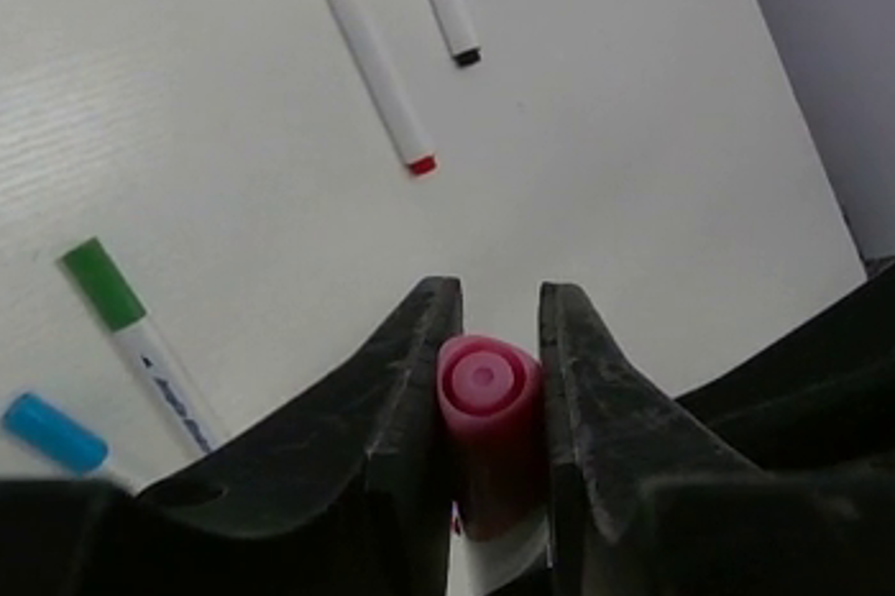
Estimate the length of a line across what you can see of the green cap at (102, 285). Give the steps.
True size ≈ 2.9 cm
Edge pixels: (77, 248), (128, 322)
Apparent size = √((128 − 77)² + (322 − 248)²) = 90 px
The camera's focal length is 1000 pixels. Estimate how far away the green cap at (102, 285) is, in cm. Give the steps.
Depth = focal length × true size / apparent size = 1000 × 2.9 / 90 = 32.2 cm
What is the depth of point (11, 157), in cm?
31.4
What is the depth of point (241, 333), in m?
0.360
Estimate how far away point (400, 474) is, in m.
0.084
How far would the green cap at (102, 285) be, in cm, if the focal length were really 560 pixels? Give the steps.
Depth = focal length × true size / apparent size = 560 × 2.9 / 90 = 18.0 cm
